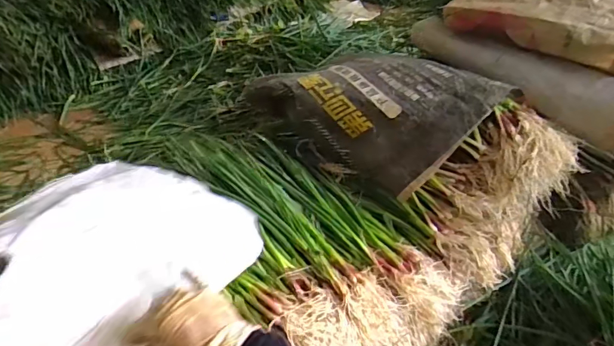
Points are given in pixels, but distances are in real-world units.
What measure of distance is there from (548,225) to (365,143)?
0.437m

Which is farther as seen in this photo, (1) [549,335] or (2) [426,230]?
(2) [426,230]

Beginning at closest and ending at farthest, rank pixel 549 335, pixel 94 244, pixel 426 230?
pixel 94 244, pixel 549 335, pixel 426 230

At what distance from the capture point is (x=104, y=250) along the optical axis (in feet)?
2.081

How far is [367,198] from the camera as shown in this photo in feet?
3.252

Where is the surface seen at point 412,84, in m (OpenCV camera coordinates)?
(0.233, -0.195, 0.998)

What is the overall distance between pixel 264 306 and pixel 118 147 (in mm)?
1157

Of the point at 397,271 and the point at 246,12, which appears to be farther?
the point at 246,12

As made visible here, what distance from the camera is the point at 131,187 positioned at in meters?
0.790

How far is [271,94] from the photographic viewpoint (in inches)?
44.13

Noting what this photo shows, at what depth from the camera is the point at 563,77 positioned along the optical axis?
0.994 meters

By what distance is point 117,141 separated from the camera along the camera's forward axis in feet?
5.444

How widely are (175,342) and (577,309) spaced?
694mm

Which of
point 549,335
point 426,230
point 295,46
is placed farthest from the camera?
point 295,46

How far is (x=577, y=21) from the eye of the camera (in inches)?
38.50

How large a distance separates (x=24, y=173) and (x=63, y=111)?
0.422 meters

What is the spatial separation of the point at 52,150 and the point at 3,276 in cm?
119.9

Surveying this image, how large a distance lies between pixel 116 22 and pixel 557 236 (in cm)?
175.1

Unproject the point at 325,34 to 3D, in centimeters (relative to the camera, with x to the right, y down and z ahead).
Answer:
(7.9, -57.6, 188.6)

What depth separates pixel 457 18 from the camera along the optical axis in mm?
1100

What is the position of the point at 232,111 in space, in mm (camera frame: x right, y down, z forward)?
(-278, -230, 1721)

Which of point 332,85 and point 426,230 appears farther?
point 332,85

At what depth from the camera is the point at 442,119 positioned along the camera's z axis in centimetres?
93.6
